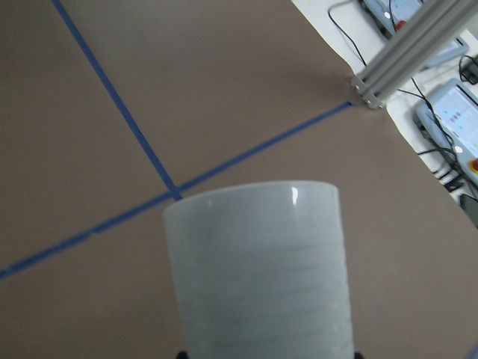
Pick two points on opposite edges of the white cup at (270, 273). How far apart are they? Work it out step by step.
Actual size ≈ 7.5 cm
Opposite edges: (174, 283), (345, 267)
Apparent size = √((345 − 174)² + (283 − 267)²) = 172 px
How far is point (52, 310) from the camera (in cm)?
33.5
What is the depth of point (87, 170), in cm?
40.4
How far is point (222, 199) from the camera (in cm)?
14.0
